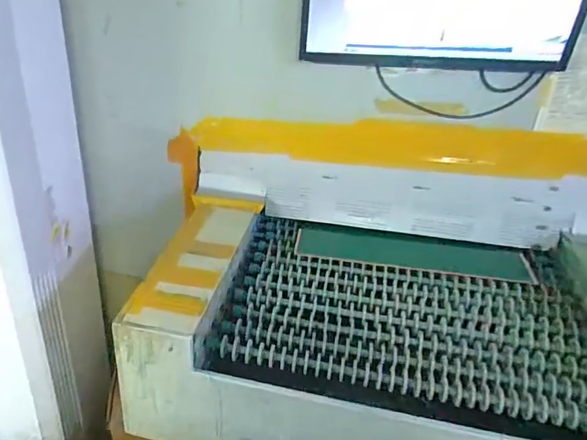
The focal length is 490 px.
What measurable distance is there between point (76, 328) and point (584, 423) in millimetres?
1097

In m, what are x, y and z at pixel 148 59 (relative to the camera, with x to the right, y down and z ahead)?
(-0.394, -0.433, 1.283)

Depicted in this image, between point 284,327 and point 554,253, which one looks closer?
point 284,327

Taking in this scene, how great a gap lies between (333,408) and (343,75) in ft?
2.411

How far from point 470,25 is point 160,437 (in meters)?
1.053

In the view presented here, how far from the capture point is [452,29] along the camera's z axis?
1121mm

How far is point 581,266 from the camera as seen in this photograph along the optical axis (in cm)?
124.5

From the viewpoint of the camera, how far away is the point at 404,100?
1226mm

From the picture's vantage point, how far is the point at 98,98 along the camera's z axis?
1332 mm

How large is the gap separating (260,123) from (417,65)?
0.383 metres

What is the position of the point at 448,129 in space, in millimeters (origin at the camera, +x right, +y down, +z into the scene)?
(358, -215, 1270)

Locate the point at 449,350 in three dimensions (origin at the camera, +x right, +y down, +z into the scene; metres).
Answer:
(0.283, 0.247, 0.987)

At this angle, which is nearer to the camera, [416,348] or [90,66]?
[416,348]

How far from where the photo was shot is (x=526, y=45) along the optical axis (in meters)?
1.127

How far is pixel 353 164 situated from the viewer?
4.323 feet

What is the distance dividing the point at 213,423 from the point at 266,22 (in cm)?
89.2

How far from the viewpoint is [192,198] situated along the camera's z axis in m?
1.302

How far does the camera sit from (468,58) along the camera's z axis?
1162 mm

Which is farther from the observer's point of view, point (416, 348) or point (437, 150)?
point (437, 150)

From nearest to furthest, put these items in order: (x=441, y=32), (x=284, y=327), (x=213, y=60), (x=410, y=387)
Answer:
(x=410, y=387)
(x=284, y=327)
(x=441, y=32)
(x=213, y=60)

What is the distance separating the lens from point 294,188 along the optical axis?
1.330m

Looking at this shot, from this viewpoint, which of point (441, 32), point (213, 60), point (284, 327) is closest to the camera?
point (284, 327)

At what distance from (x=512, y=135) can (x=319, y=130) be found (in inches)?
17.76
